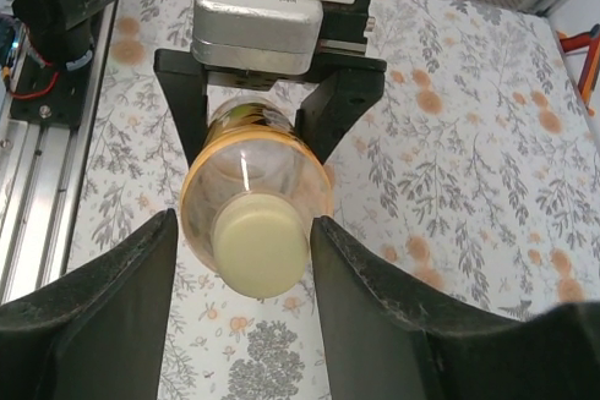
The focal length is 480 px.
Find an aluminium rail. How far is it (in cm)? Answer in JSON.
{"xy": [14, 177], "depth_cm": 47.1}
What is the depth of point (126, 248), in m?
0.111
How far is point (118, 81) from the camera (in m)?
0.553
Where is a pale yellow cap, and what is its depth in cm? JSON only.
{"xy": [265, 245], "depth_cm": 14.7}
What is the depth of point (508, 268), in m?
0.569
